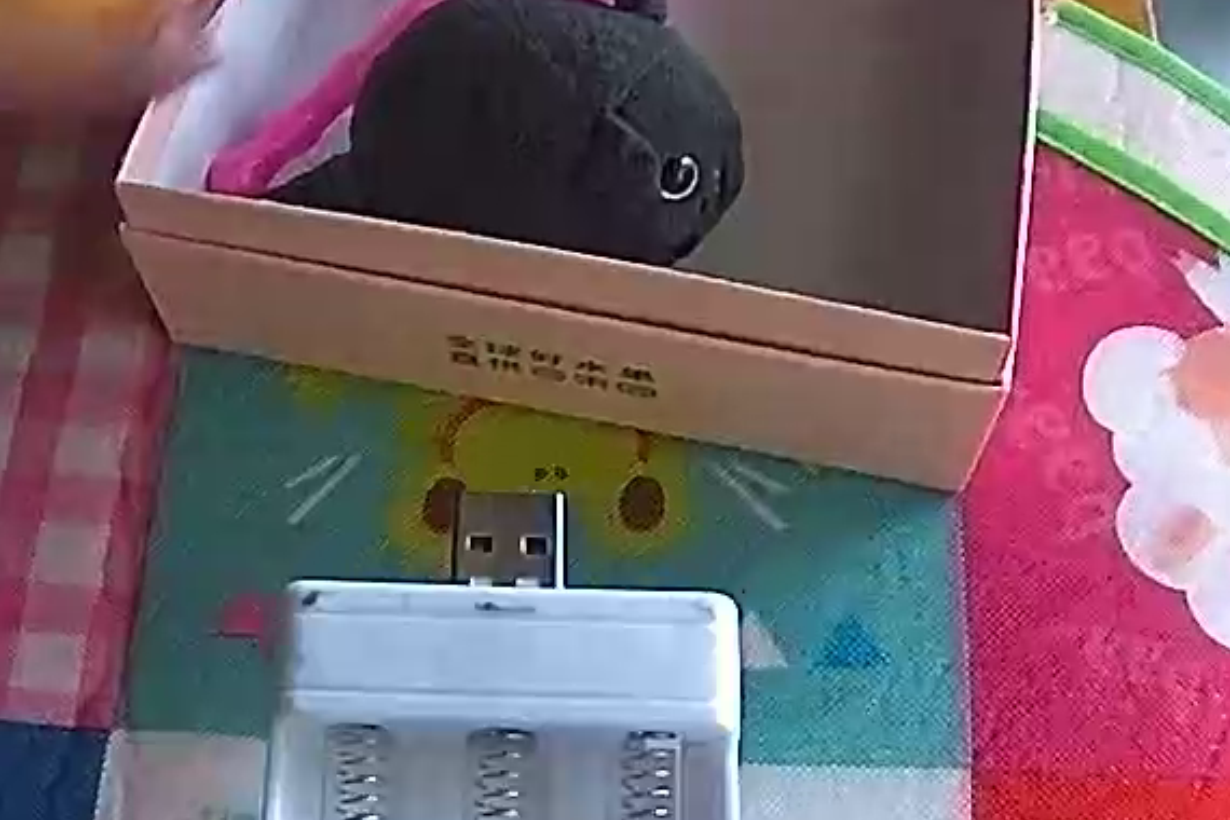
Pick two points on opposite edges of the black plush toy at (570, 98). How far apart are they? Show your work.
Real size ≈ 8.8 cm
Endpoints: (371, 65), (741, 127)
Size in pixels = √((741 - 371)² + (127 - 65)²) = 375 px
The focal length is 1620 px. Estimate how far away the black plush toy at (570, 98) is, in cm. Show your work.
Distance = focal length × real size / size in pixels = 1620 × 8.8 / 375 = 38.0 cm
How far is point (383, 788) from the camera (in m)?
0.13
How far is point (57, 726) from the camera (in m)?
0.37
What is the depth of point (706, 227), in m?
0.37
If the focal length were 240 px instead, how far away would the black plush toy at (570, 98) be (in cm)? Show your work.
Distance = focal length × real size / size in pixels = 240 × 8.8 / 375 = 5.6 cm
